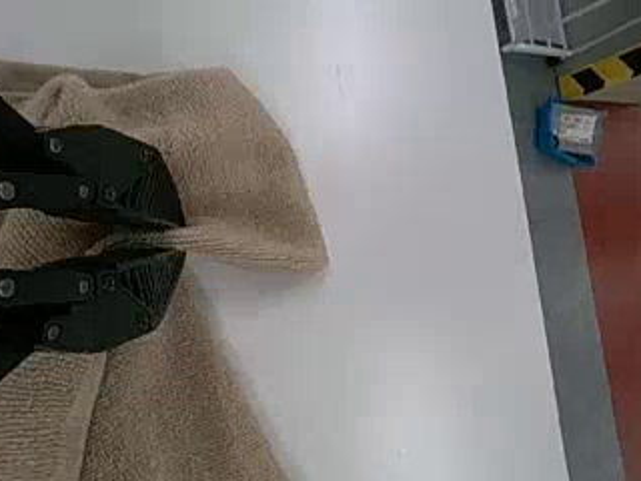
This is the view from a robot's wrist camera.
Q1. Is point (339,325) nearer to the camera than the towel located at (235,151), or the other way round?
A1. the towel located at (235,151)

